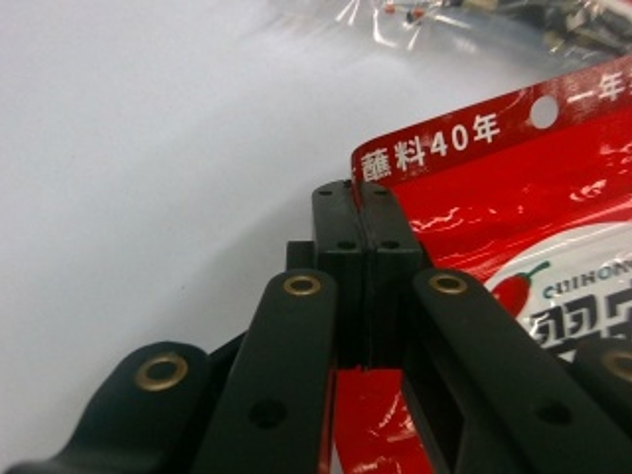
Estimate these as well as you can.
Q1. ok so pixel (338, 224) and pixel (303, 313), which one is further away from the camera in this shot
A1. pixel (338, 224)

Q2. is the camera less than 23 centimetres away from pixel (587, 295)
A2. yes

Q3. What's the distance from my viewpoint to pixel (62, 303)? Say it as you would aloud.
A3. fourteen centimetres

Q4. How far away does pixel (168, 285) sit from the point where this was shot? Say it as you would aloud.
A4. fourteen centimetres

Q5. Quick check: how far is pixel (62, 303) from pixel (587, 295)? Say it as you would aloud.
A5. fifteen centimetres

